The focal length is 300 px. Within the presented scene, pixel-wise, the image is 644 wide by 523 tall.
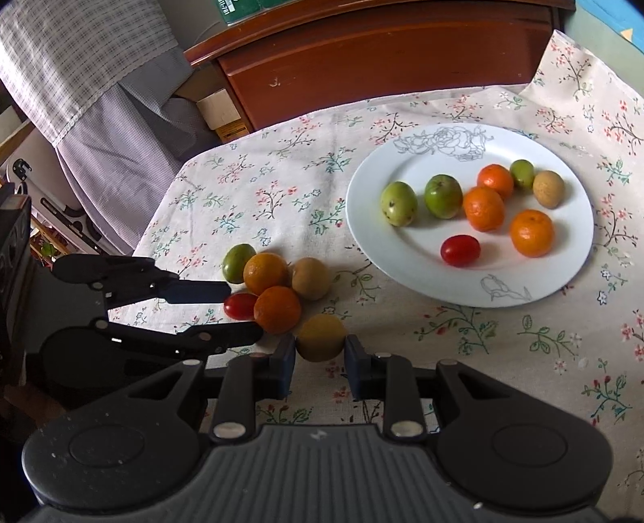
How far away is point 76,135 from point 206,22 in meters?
0.44

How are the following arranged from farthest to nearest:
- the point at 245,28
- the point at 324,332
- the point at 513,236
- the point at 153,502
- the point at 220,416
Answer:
1. the point at 245,28
2. the point at 513,236
3. the point at 324,332
4. the point at 220,416
5. the point at 153,502

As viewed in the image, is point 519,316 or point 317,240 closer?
point 519,316

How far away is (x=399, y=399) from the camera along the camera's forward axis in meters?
0.07

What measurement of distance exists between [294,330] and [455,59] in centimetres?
34.6

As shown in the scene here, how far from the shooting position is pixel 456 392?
2.67 inches

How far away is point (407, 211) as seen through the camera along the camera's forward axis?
0.20 metres

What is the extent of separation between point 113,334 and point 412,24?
39.0 cm

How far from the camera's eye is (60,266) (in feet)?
0.49

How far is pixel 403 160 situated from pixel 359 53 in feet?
0.52

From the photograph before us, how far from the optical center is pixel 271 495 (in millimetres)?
38

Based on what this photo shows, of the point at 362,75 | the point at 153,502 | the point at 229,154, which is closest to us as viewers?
the point at 153,502

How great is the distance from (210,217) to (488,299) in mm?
288

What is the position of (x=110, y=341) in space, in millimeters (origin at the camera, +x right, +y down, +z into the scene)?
(-111, 41, 126)

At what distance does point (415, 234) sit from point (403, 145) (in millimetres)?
107

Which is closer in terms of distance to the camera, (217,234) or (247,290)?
(247,290)

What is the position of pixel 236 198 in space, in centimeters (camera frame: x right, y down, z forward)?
(-9.6, -7.2, 32.8)

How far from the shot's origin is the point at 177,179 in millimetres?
407

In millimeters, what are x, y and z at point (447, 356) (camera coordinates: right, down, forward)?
(73, 55, 158)

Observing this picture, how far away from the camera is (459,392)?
0.221ft

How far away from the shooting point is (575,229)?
0.16 meters

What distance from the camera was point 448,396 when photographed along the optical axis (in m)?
0.07

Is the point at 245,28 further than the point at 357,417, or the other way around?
the point at 245,28
